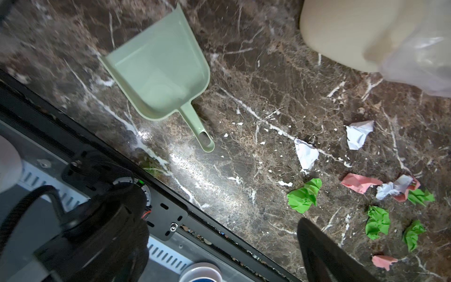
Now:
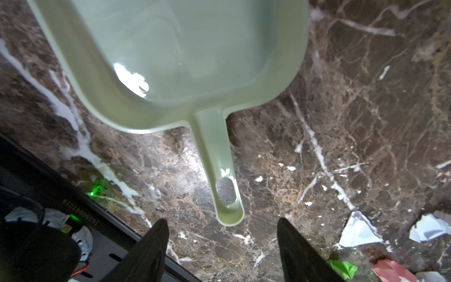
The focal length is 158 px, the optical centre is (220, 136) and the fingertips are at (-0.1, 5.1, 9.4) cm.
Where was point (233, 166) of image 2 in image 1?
[208, 130]
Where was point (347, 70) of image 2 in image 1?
[241, 69]
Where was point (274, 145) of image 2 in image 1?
[224, 114]
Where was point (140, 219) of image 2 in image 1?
[171, 179]
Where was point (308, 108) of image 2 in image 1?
[232, 91]
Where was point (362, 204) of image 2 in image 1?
[298, 134]
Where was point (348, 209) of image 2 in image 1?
[291, 140]
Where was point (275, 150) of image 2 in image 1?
[226, 116]
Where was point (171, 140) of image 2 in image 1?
[175, 126]
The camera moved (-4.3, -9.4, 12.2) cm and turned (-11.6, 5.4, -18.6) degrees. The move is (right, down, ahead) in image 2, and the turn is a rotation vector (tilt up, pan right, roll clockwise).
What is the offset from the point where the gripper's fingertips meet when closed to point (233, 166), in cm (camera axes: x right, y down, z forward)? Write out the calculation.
In image 1: (208, 130)
Lens distortion: small
Corrected for the turn = (208, 130) rotated by (11.6, -5.4, 18.6) degrees = (200, 91)
Shift in y = 91 - 166 = -75 px
Pixels from centre = 91 - 136 = -45 px
Depth = (focal length * move down - pixels from centre * move ahead) / shift = (158 * (-9.4) - (-45) * 12.2) / (-75) = (-1485.2 - (-549)) / (-75) = -936.2 / (-75) = 12.5 cm
Right of the camera ≈ 1.0 cm
Down from the camera ≈ 2.2 cm
From the fingertips = (right, down, depth) - fingertips = (1.0, 2.2, 12.5) - (-0.1, 5.1, 9.4) = (1.1, -2.9, 3.1) cm
If I closed now, would that point be between the fingertips? no
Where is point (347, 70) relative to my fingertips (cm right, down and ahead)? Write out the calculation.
In image 1: (241, 69)
Lens distortion: small
Corrected for the turn = (241, 69) rotated by (11.6, -5.4, 18.6) degrees = (255, 38)
Shift in x = 255 - 347 = -92 px
Pixels from centre = 255 - 220 = 35 px
Depth = (focal length * move right - pixels from centre * move ahead) / shift = (158 * (-4.3) - 35 * 12.2) / (-92) = (-679.4 - 427) / (-92) = -1106.4 / (-92) = 12.0 cm
Right of the camera ≈ 9.6 cm
Down from the camera ≈ -4.7 cm
From the fingertips = (right, down, depth) - fingertips = (9.6, -4.7, 12.0) - (-0.1, 5.1, 9.4) = (9.7, -9.8, 2.6) cm
If I closed now, would that point be between the fingertips? no
